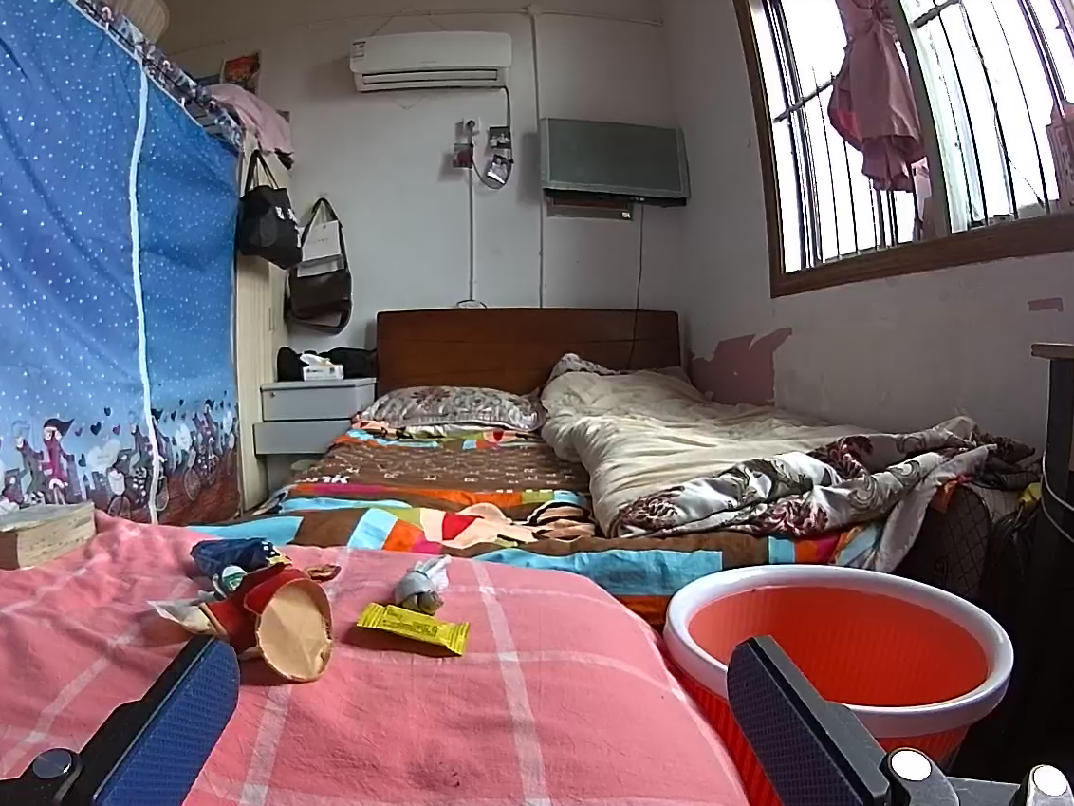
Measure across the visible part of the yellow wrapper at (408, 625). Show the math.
Physical size ≈ 5.7 cm
Opposite edges: (361, 614), (466, 640)
Size in the image = √((466 − 361)² + (640 − 614)²) = 108 px
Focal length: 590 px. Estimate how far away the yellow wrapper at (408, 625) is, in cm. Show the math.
Distance = focal length × physical size / size in the image = 590 × 5.7 / 108 = 31.1 cm
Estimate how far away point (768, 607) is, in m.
0.471
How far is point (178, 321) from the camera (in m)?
1.441
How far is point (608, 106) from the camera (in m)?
2.528
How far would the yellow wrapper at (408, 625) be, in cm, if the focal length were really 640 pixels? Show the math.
Distance = focal length × physical size / size in the image = 640 × 5.7 / 108 = 33.8 cm
